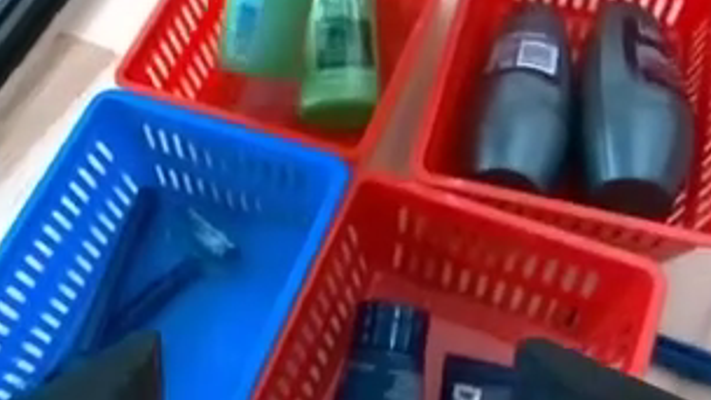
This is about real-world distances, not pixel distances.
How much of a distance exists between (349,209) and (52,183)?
4.58 inches

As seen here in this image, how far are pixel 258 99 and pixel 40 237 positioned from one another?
12.8cm

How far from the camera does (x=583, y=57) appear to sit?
342mm

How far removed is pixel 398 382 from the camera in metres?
0.274

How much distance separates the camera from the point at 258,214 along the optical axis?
32.7 cm

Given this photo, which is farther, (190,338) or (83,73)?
(83,73)

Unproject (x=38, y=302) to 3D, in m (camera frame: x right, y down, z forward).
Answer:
(-0.128, 0.041, 0.291)

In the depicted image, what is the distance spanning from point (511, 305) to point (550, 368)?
0.211 metres

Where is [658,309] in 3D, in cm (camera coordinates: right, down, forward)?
(9.5, 3.5, 25.1)

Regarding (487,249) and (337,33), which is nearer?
(487,249)

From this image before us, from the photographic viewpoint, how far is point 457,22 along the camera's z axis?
12.24 inches

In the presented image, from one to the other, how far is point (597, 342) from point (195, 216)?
0.171m

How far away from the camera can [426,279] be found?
312mm

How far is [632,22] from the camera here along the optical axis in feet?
1.122

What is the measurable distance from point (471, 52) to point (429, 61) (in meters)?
0.049

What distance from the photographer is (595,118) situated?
1.018ft

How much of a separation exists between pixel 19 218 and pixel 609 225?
0.214m

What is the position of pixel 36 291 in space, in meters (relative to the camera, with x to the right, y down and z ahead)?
(-0.127, 0.036, 0.288)

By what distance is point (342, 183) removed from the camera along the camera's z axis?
27.5 cm

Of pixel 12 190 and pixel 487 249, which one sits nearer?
pixel 487 249

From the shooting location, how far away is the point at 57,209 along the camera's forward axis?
291 millimetres
